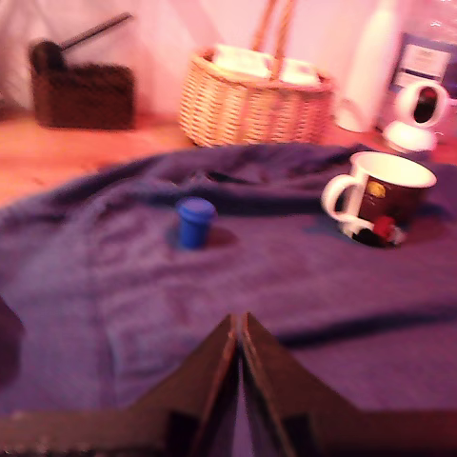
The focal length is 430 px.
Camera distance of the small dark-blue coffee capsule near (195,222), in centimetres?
Approximately 39.1 centimetres.

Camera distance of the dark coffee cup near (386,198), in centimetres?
Approximately 43.5 centimetres.

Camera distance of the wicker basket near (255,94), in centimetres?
Approximately 55.3 centimetres.

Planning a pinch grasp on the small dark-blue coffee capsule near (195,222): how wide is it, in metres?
Approximately 0.030 metres.

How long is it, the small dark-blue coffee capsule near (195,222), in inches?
Approximately 1.9 inches.

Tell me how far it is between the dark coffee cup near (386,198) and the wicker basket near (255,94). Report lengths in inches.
Approximately 8.7 inches.

